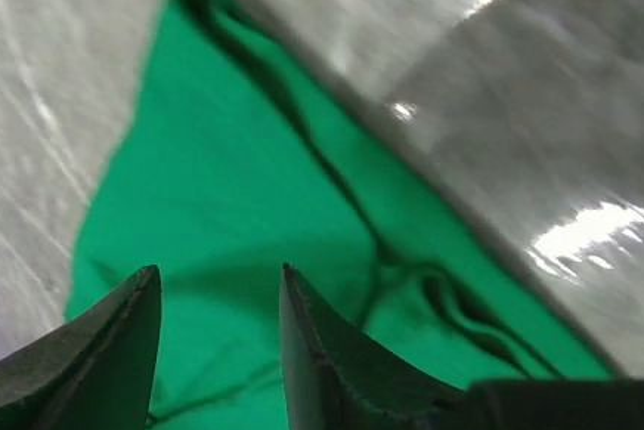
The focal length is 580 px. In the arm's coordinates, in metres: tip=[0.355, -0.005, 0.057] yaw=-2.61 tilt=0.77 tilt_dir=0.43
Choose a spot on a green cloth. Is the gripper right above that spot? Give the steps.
Green cloth: pixel (242, 173)
Going straight down, the gripper lands at: (322, 196)
Error right in the image ≈ -0.030 m
Error up in the image ≈ -0.009 m (as if seen from straight overhead; perspective puts the point's pixel above the landing spot)
Image right, in the arm's axes = (cos(yaw), sin(yaw)) = (cos(-2.61), sin(-2.61)) = (-0.862, -0.507)
Image up, in the arm's axes = (-sin(yaw), cos(yaw)) = (0.507, -0.862)
Move = error right · image right + error up · image up = -0.030 · (-0.862, -0.507) + (-0.009) · (0.507, -0.862) = (0.021, 0.023) m
Goal = tip + move = (0.355, -0.005) + (0.021, 0.023) = (0.376, 0.018) m
Distance to move = √(0.021² + 0.023²) = 0.031 m
Lined up (within 0.02 m)? 0.031 ≥ 0.02, so no
